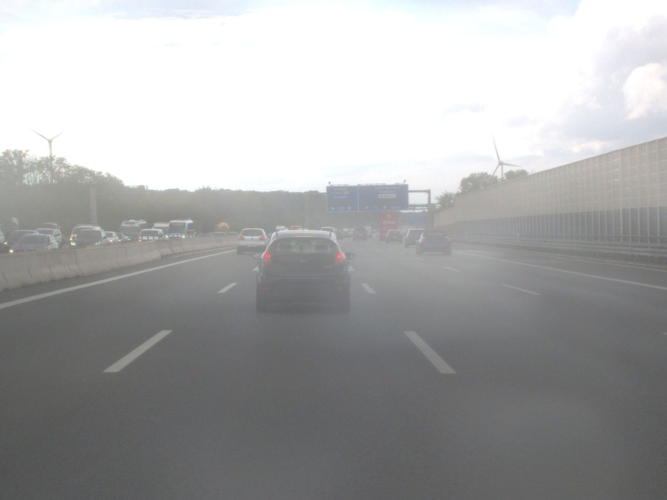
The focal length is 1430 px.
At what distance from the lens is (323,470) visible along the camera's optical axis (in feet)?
29.2

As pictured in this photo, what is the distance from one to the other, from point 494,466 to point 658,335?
1144 cm

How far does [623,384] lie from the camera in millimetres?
13877

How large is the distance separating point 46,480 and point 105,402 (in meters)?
3.63

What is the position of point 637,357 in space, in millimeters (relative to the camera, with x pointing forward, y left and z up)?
(16762, -3547, -1245)

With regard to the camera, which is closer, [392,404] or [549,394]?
[392,404]

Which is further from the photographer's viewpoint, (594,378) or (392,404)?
(594,378)

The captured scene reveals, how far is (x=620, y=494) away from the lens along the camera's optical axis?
26.9 ft

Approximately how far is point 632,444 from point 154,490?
12.1 feet

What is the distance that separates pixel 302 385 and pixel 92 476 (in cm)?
512

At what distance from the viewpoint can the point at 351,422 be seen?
36.3 ft

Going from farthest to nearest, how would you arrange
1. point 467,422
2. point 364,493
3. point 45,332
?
point 45,332 → point 467,422 → point 364,493

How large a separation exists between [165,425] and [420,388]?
3327 mm

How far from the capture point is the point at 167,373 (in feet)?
47.7

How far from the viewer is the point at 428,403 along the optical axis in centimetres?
1241

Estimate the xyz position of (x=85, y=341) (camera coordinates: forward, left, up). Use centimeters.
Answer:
(1825, 317, -116)

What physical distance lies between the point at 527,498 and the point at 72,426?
401cm

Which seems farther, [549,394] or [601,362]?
[601,362]

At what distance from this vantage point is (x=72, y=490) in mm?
8194

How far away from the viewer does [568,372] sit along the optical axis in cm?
1486

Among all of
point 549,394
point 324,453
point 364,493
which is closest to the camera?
point 364,493

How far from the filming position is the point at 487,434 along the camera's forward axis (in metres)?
10.4

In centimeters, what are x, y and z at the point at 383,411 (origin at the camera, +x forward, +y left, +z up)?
(1181, -41, -132)
